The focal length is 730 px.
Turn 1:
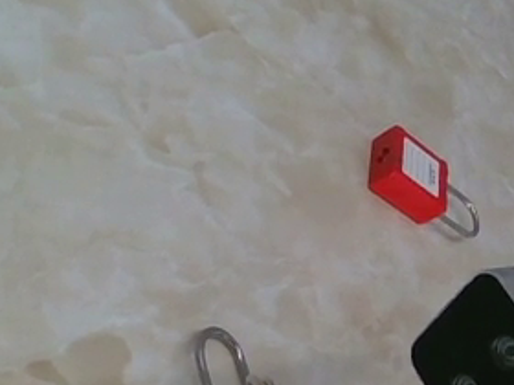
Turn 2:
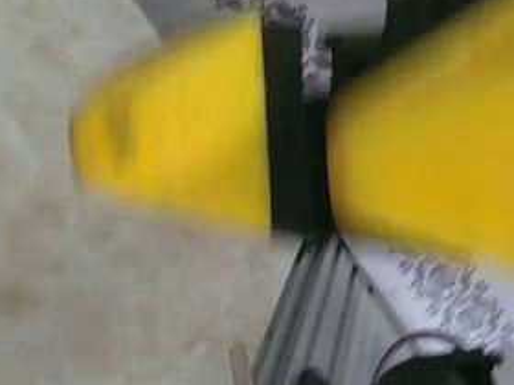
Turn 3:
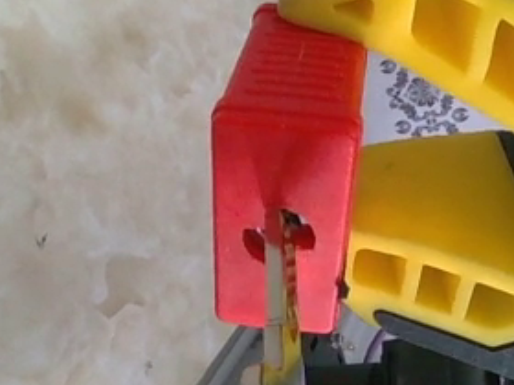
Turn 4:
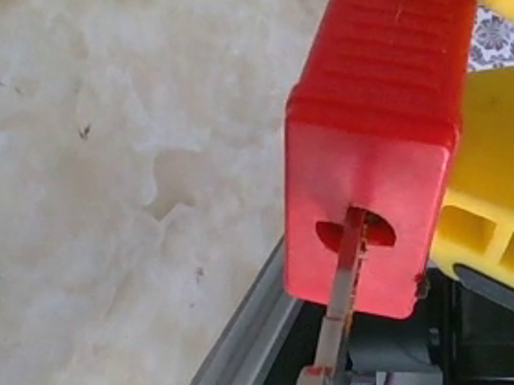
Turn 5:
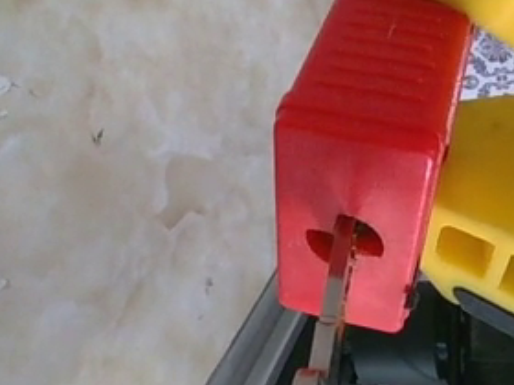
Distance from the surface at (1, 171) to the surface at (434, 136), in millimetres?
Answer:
about 155 mm
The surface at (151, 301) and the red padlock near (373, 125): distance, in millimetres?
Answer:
about 195 mm
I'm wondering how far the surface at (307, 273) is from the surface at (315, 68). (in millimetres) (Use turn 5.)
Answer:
about 29 mm
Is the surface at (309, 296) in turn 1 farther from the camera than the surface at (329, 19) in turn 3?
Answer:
yes
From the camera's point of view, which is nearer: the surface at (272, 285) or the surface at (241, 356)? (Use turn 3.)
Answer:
the surface at (272, 285)
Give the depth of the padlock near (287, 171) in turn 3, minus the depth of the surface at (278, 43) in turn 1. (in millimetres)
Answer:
-309 mm
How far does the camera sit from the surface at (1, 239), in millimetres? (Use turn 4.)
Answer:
about 218 mm
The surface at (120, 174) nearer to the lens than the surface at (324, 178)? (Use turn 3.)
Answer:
no
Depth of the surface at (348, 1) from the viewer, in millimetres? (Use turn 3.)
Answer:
about 120 mm
